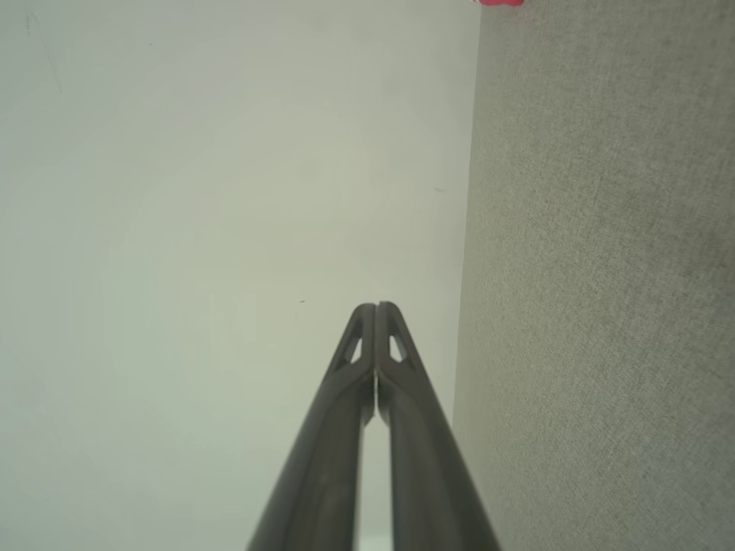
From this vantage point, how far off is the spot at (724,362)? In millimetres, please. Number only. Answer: 117
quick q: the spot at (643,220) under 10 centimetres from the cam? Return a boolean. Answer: False
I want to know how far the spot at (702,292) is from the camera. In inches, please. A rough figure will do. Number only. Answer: 5
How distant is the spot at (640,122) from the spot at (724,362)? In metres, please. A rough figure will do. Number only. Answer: 0.10
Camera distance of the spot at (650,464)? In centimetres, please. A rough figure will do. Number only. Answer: 15
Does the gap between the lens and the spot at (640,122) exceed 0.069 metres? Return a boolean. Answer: True
